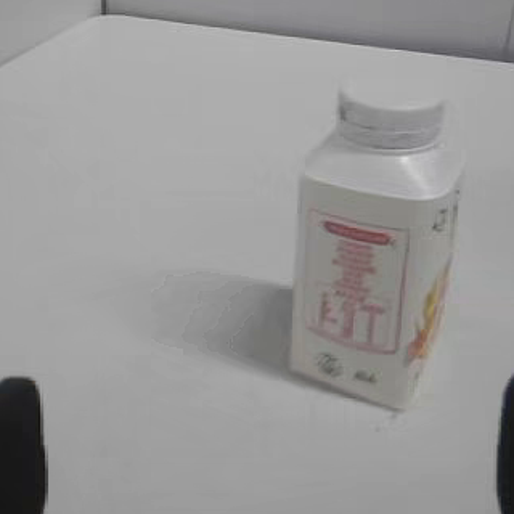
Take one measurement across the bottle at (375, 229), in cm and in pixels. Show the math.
Real size ≈ 14.2 cm
Opposite edges: (359, 398), (388, 95)
Apparent size = √((388 − 359)² + (398 − 95)²) = 304 px
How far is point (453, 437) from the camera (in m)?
0.35
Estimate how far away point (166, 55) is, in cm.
77.6
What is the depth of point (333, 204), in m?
0.33
